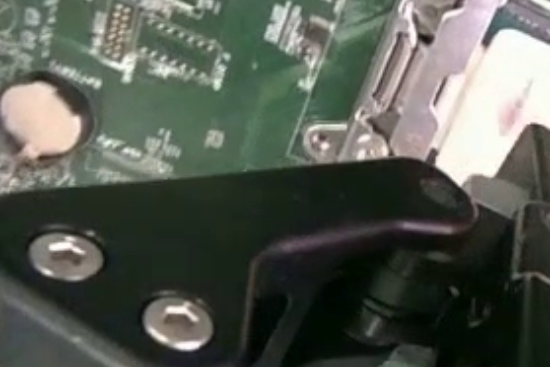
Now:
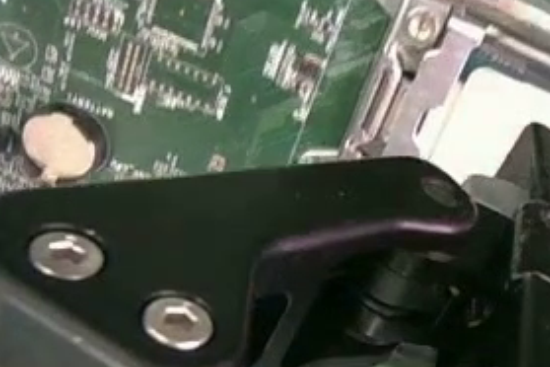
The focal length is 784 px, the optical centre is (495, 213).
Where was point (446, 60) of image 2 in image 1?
[467, 21]
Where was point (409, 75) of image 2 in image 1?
[425, 39]
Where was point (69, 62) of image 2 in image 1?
[52, 25]
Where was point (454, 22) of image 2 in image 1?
out of view
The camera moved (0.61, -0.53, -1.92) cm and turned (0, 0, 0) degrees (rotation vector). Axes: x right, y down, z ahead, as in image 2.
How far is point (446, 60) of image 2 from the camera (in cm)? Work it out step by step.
Match in image 1: (467, 21)
Lens distortion: small
With the camera's turn undone = (467, 21) rotated by (0, 0, 0) degrees = (467, 21)
Parallax in y = 21 - 60 = -39 px
Pixels from centre = 21 - 213 = -192 px
Depth = (focal length · move down - pixels from centre · move ahead) / parallax = (784 · (-0.53) - (-192) · (-1.92)) / (-39) = (-415.52 - 368.64) / (-39) = -784.16 / (-39) = 20.1 cm
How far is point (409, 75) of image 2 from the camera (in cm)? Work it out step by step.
Match in image 1: (425, 39)
Lens distortion: small
With the camera's turn undone = (425, 39) rotated by (0, 0, 0) degrees = (425, 39)
Parallax in y = 39 - 75 = -36 px
Pixels from centre = 39 - 213 = -174 px
Depth = (focal length · move down - pixels from centre · move ahead) / parallax = (784 · (-0.53) - (-174) · (-1.92)) / (-36) = (-415.52 - 334.08) / (-36) = -749.6 / (-36) = 20.8 cm
